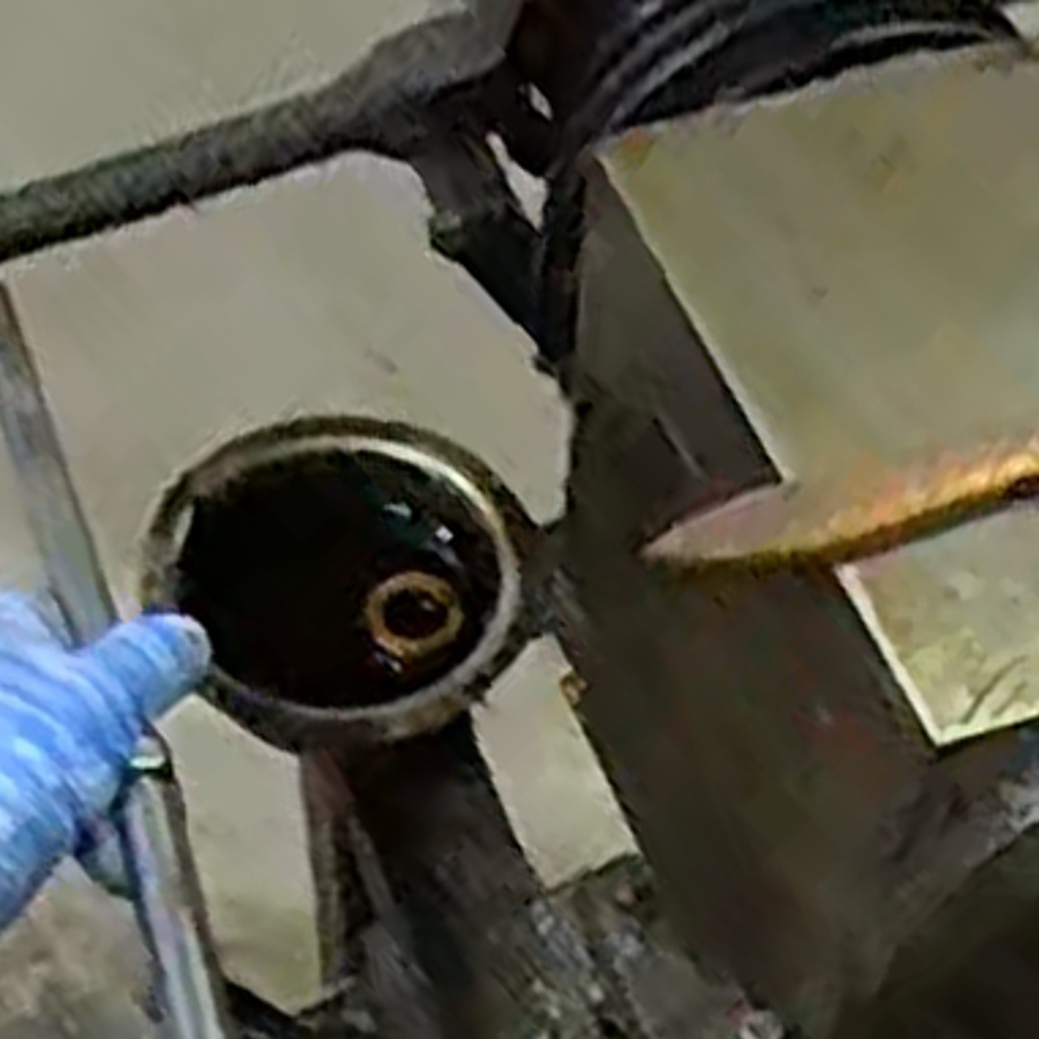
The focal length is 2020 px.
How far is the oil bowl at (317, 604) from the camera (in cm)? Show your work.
Opposite edges: (140, 586), (533, 586)
Real size: about 13.8 cm
Size in the image = 533 - 140 = 393 px
Distance = focal length * real size / size in the image = 2020 * 13.8 / 393 = 70.9 cm
